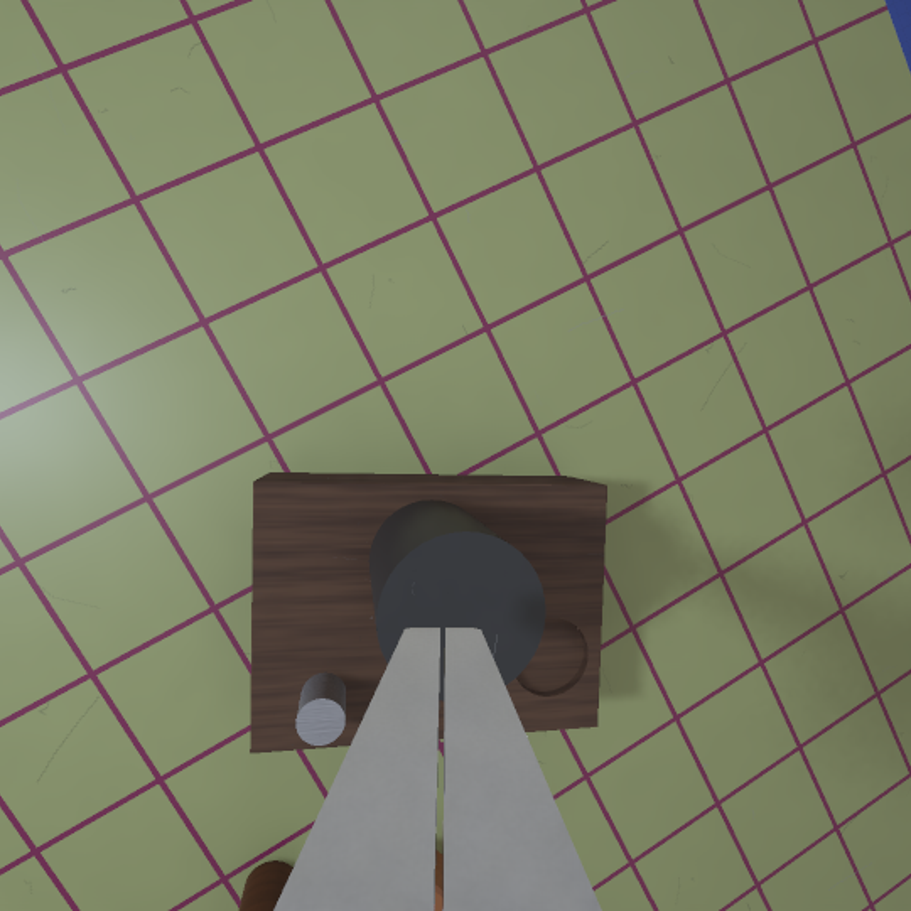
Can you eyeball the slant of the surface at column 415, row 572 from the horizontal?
0 degrees.
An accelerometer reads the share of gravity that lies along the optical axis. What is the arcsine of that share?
79 degrees.
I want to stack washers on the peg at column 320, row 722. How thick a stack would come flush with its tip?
2 cm.
